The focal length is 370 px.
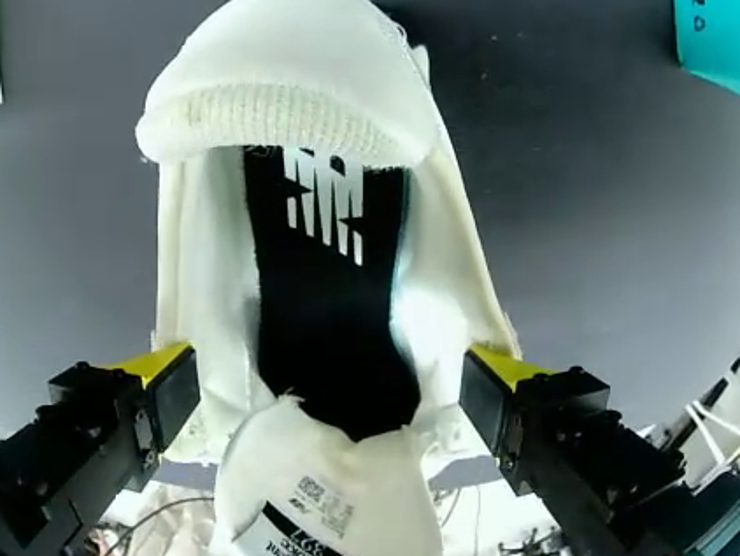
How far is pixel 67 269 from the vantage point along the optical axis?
0.177 metres

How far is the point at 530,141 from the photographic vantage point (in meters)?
0.162

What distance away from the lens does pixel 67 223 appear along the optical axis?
0.531 feet

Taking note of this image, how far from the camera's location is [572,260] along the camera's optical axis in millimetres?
202

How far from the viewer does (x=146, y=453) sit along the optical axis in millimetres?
71

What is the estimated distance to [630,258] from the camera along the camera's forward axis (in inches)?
8.19

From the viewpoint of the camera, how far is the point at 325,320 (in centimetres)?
14.9

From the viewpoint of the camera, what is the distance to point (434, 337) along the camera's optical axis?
0.123m

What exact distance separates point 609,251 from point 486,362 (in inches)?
6.42

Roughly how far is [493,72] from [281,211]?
113 millimetres

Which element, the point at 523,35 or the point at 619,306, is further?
the point at 619,306

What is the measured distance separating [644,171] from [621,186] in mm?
22

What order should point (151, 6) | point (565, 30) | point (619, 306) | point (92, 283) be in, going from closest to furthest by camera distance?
1. point (151, 6)
2. point (565, 30)
3. point (92, 283)
4. point (619, 306)

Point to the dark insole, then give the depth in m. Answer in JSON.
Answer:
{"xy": [321, 270], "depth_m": 0.142}

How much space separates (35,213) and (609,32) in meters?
0.345

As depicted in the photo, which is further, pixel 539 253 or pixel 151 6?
pixel 539 253

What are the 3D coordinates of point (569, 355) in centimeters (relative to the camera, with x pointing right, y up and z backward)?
(14.9, -6.2, -24.8)

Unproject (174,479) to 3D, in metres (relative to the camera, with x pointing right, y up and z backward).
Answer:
(-0.199, -0.229, -0.319)
